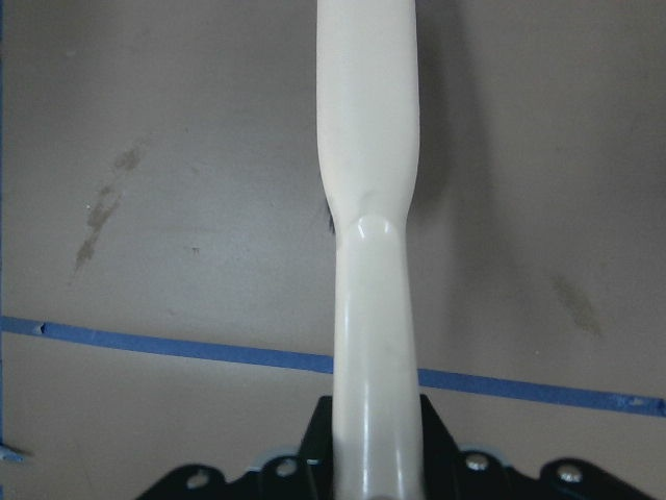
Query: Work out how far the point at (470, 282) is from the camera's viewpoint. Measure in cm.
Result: 26.5 centimeters
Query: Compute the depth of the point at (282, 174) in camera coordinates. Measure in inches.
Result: 10.8 inches
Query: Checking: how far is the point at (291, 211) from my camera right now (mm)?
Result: 277 millimeters
